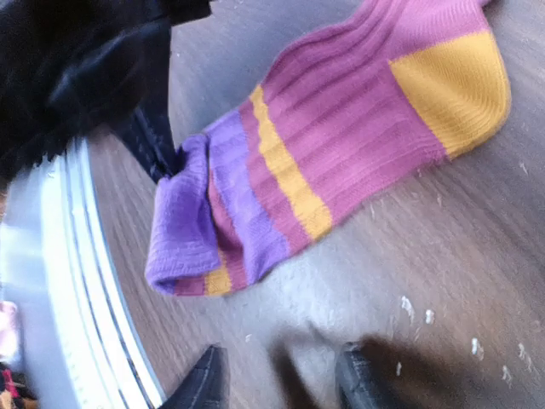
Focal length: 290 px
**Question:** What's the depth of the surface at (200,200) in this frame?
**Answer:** That's 13.2 centimeters.

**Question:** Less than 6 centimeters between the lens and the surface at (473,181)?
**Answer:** Nope

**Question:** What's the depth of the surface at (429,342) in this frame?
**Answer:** Around 8.2 centimeters.

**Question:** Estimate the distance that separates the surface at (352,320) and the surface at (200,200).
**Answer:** They're about 8.5 centimeters apart.

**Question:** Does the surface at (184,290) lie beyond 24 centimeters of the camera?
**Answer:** Nope

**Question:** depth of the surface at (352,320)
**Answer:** 9.7 centimeters or so.

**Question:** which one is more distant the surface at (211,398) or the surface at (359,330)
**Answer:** The surface at (359,330) is the more distant one.

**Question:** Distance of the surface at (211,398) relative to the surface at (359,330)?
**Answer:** Around 5.6 centimeters, point to point.

